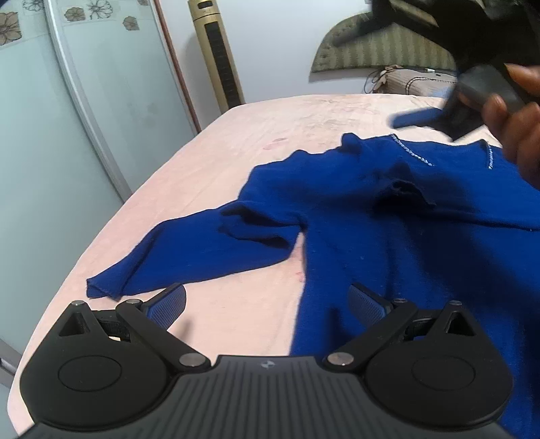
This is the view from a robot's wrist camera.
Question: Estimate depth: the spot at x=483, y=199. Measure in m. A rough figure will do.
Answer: Approximately 0.22 m.

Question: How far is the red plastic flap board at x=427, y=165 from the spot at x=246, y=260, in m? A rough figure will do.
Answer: The camera can't see the red plastic flap board from here.

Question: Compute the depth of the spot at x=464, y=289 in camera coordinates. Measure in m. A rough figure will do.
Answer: It's roughly 0.15 m from the lens.

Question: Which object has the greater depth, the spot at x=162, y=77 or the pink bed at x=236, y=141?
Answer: The spot at x=162, y=77 is further away.

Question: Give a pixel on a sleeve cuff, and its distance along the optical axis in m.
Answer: x=101, y=286, 0.23 m

